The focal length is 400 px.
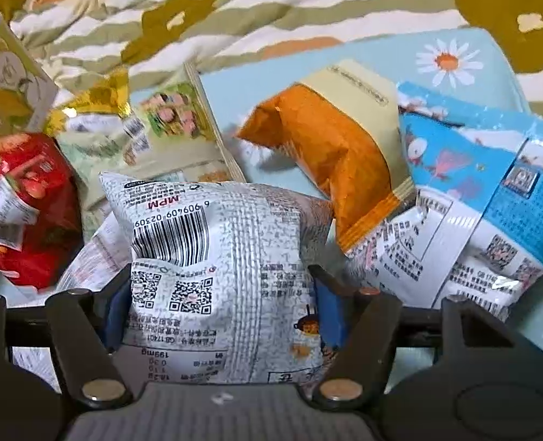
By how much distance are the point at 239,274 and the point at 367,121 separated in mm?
107

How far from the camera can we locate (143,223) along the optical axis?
126mm

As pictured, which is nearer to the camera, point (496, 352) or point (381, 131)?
point (496, 352)

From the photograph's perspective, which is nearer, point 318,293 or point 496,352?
point 496,352

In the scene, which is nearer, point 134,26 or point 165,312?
point 165,312

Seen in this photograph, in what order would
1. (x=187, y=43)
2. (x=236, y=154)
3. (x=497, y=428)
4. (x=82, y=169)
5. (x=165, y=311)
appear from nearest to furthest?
(x=497, y=428) < (x=165, y=311) < (x=82, y=169) < (x=236, y=154) < (x=187, y=43)

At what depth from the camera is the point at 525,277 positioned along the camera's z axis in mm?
123

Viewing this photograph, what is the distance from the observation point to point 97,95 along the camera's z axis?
11.40 inches

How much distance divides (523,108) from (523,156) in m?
0.117

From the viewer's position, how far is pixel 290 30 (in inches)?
25.39

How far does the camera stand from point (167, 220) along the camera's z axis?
12.7 centimetres

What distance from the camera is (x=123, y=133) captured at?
0.222 m

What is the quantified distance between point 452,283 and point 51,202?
215 mm

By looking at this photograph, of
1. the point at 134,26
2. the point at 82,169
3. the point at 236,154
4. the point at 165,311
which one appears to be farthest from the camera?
the point at 134,26

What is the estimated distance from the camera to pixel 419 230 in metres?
0.138

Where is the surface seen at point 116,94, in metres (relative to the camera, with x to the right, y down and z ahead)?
(-0.124, -0.101, 0.296)

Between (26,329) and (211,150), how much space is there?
16.8 centimetres

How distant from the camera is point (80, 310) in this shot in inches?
3.37

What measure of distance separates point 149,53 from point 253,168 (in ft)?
2.010

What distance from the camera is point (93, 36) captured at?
85.2 centimetres

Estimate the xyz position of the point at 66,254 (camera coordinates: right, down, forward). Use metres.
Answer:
(-0.145, 0.027, 0.261)

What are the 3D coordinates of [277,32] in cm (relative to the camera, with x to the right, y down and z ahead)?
(1.6, -32.3, 64.6)

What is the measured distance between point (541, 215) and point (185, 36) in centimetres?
70.2
